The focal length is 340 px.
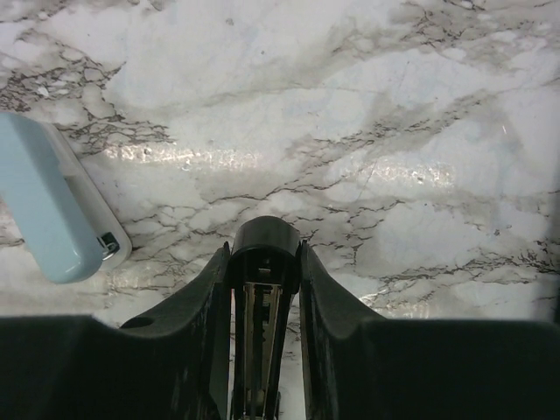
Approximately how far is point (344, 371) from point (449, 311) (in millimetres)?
203

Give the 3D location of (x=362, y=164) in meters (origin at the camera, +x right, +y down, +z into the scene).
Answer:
(0.050, -0.030, 0.215)

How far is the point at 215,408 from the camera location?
87mm

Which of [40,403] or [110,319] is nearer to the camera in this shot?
[40,403]

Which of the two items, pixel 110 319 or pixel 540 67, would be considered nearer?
pixel 540 67

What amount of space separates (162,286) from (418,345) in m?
0.223

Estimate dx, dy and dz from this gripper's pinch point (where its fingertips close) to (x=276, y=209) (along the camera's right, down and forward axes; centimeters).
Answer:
(0.3, -2.1, 7.2)

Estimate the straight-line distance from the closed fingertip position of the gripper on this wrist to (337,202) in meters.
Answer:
0.085

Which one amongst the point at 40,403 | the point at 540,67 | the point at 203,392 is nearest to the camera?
the point at 40,403

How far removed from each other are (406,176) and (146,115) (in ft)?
0.557

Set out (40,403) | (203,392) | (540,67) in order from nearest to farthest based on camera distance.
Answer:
(40,403) < (203,392) < (540,67)

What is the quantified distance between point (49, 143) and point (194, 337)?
19.3 cm

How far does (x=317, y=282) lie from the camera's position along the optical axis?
103 millimetres

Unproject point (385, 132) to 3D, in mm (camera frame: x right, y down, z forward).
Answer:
(64, -49, 213)

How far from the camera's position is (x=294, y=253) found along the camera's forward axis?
0.133 m

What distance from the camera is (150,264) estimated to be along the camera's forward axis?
0.230m

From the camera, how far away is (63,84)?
8.70 inches

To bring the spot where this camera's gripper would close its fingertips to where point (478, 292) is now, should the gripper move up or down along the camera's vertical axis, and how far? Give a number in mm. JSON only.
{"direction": "down", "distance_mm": 32}

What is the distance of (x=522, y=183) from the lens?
0.211 metres

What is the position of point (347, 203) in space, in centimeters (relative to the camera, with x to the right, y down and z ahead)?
(4.1, -0.5, 21.8)

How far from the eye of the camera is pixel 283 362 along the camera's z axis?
232mm

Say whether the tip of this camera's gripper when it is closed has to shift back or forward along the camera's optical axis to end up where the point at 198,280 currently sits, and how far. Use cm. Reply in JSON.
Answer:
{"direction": "back", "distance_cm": 4.3}

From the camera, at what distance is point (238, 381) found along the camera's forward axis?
12.6 centimetres

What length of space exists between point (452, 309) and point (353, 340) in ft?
0.693

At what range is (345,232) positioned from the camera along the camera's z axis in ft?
0.722
